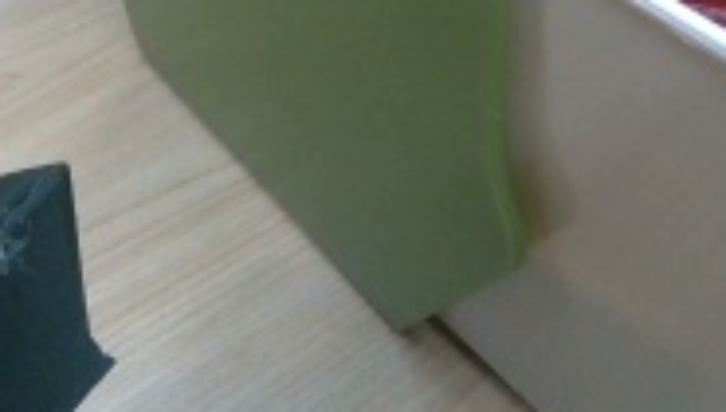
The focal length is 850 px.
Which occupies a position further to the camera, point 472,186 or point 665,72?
point 472,186

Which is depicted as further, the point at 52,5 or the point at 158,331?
the point at 52,5

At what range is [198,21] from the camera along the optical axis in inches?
7.55

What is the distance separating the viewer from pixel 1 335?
7.6cm

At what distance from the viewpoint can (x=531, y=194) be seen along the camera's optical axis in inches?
4.84

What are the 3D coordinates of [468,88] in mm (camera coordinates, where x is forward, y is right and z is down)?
(113, 14, -16)

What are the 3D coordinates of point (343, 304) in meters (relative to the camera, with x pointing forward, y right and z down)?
(0.200, -0.004, 0.023)

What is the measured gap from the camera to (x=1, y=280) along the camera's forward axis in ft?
0.249

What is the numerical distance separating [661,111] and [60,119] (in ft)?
0.630

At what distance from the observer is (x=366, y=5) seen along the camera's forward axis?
12.4 centimetres

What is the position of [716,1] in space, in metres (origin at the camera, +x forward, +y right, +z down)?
(0.151, 0.065, -0.037)

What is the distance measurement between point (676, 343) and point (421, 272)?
0.209 feet

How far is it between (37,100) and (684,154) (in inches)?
7.99

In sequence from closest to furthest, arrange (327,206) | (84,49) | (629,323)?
1. (629,323)
2. (327,206)
3. (84,49)

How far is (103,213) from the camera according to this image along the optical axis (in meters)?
0.218

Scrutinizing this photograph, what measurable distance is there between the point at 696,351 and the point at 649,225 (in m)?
0.019

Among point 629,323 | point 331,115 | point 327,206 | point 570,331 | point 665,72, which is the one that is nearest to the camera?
point 665,72

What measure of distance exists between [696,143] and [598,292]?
3.8 centimetres

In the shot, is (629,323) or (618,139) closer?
(618,139)

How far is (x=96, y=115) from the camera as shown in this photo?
238 millimetres

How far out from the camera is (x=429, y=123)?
0.127 m

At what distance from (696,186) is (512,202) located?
0.041 metres

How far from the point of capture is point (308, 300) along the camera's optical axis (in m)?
0.201
